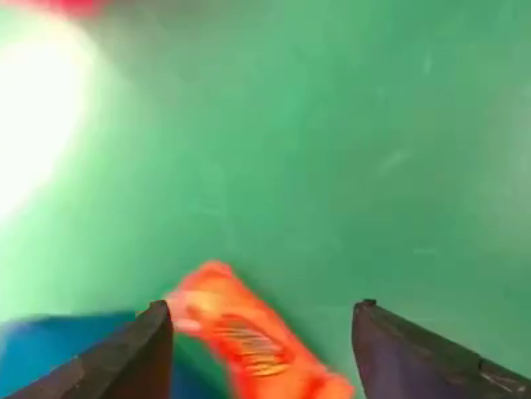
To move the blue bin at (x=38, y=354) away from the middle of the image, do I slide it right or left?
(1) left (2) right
1
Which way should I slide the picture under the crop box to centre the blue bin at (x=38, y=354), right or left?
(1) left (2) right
2
